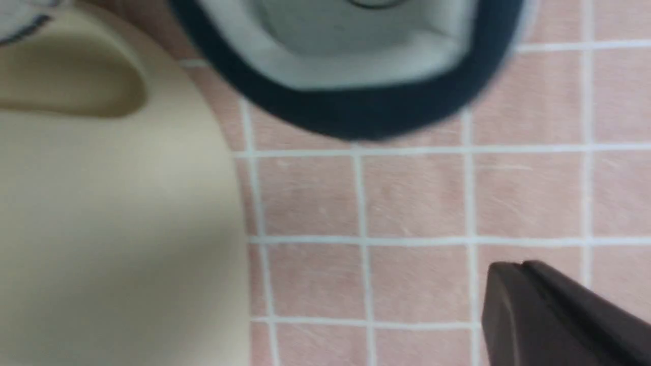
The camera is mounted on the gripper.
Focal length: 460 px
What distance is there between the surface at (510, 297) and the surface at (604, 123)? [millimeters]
About 140 mm.
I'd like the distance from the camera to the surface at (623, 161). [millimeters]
About 205 mm.
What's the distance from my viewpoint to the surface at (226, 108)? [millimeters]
About 218 mm.
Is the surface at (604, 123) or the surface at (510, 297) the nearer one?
The surface at (510, 297).
